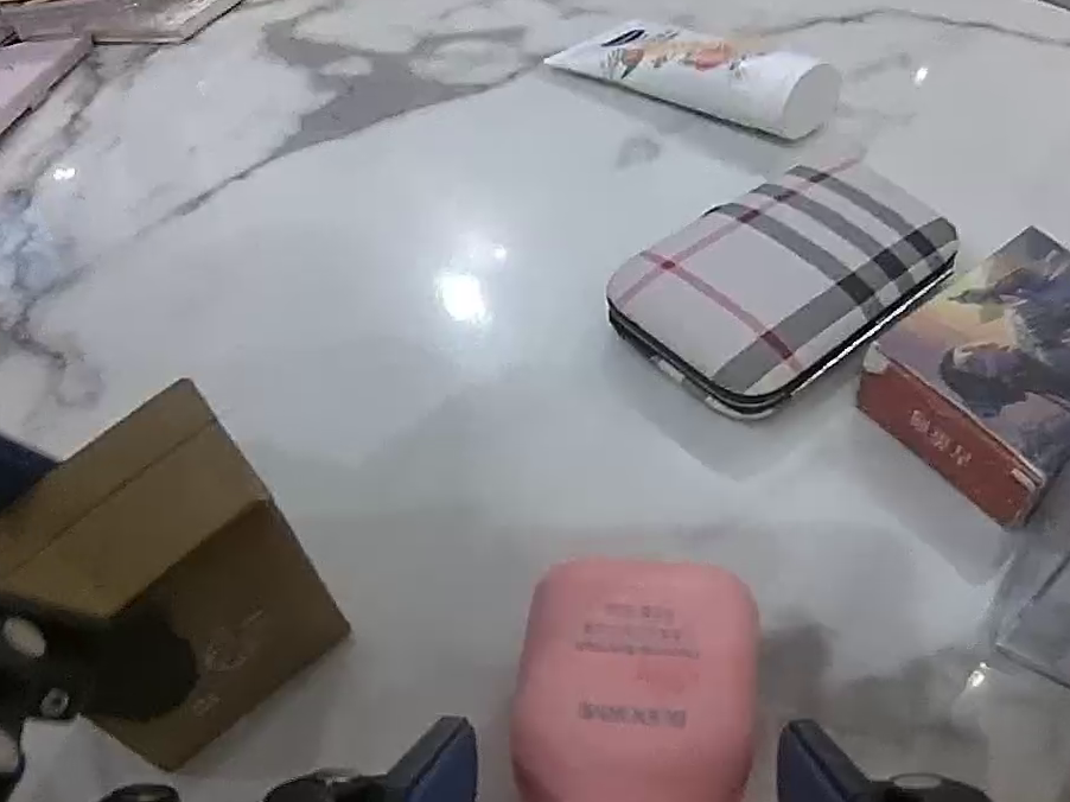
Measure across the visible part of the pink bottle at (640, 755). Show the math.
Actual size ≈ 3.7 cm
Edge pixels: (513, 750), (751, 760)
Size in pixels = √((751 − 513)² + (760 − 750)²) = 238 px
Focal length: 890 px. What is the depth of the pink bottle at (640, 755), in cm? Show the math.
Depth = focal length × actual size ÷ size in pixels = 890 × 3.7 ÷ 238 = 13.8 cm
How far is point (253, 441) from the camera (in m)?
0.230
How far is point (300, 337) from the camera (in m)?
0.252
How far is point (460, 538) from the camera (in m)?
0.213
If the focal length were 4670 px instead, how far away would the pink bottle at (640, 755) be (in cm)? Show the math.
Depth = focal length × actual size ÷ size in pixels = 4670 × 3.7 ÷ 238 = 72.6 cm
